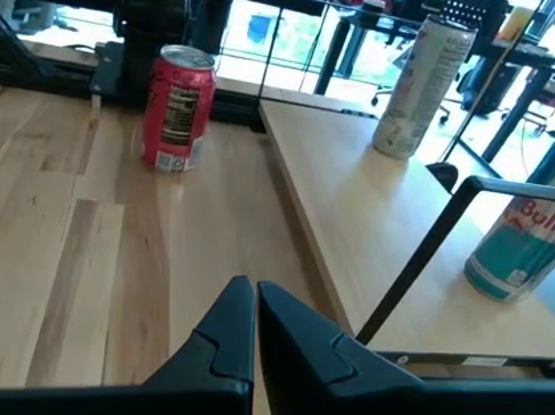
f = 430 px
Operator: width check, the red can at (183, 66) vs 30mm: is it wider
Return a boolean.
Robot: true
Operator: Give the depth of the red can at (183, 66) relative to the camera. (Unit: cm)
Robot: 40.0cm
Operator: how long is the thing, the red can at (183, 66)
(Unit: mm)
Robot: 129mm
